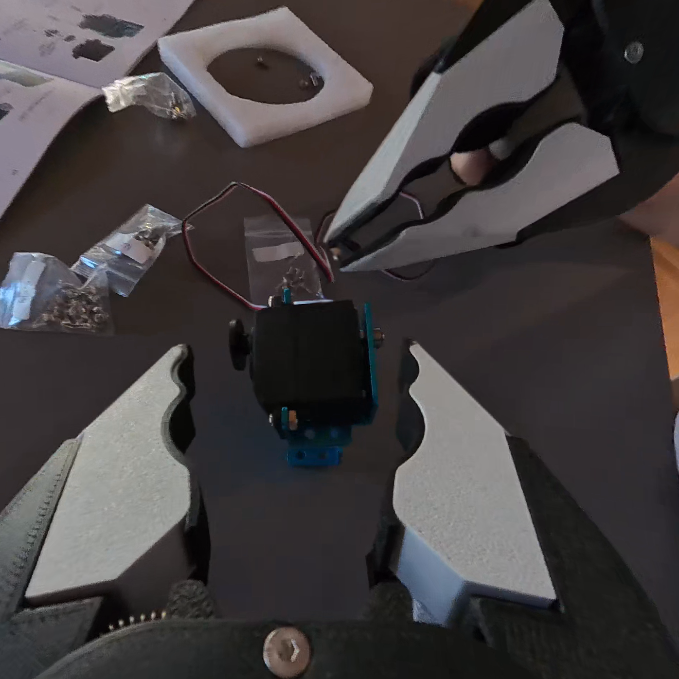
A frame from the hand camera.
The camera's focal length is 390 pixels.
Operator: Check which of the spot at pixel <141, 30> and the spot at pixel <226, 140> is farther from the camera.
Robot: The spot at pixel <141, 30>
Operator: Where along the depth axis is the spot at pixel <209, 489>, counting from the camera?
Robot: About 16.1 centimeters
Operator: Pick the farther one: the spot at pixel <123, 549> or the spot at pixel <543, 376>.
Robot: The spot at pixel <543, 376>
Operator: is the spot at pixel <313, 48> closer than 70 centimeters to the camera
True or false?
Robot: True
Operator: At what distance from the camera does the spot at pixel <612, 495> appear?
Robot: About 20.1 centimeters
